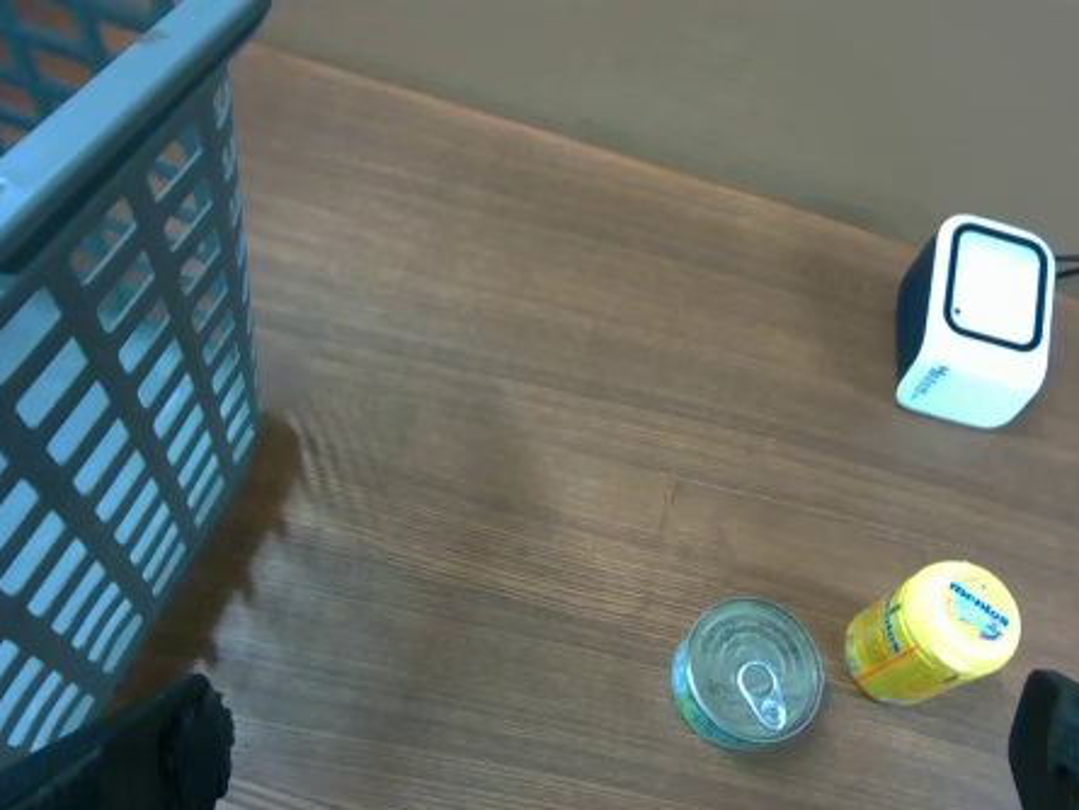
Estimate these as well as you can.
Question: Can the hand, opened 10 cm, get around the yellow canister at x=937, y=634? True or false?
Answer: True.

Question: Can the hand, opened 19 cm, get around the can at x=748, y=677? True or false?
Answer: True.

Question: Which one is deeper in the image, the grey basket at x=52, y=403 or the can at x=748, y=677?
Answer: can

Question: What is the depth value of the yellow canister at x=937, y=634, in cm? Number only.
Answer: 37.7

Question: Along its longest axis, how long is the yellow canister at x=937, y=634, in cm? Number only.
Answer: 9.6

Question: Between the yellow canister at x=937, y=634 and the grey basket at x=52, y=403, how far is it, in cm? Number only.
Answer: 36.5

